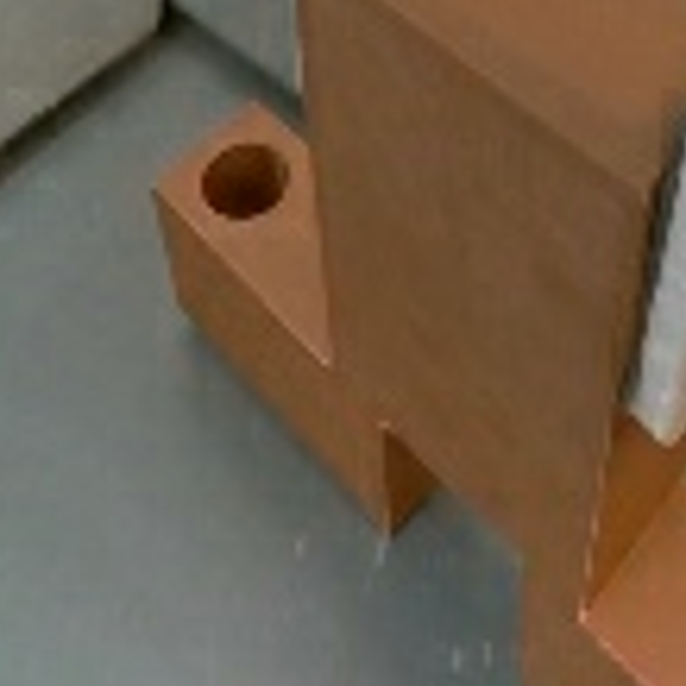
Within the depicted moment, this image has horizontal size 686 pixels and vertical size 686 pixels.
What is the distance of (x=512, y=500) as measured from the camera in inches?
6.85

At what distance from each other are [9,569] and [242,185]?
0.091 m

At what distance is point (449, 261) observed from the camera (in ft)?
0.513

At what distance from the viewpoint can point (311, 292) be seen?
0.222 metres

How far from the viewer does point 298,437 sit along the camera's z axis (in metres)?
0.222

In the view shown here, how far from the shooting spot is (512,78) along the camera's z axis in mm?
131

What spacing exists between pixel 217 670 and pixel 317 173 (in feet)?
0.247

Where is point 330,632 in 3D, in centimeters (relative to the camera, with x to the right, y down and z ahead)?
(-0.2, 4.3, 19.7)

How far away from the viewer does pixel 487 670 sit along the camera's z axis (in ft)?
0.620

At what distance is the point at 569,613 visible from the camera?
0.176m

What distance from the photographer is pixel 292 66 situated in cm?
27.7

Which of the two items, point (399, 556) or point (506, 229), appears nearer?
point (506, 229)

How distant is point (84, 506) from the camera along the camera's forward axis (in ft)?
0.717

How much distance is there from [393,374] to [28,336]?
0.103 metres

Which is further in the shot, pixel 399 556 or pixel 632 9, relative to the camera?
pixel 399 556

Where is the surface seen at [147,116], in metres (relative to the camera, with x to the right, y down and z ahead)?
(-0.055, -0.048, 0.289)

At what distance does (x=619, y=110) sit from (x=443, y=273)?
4.1cm

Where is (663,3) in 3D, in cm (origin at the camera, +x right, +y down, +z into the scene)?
(4.6, -3.6, 13.8)

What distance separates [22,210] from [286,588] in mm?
119

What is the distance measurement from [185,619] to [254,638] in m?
0.015
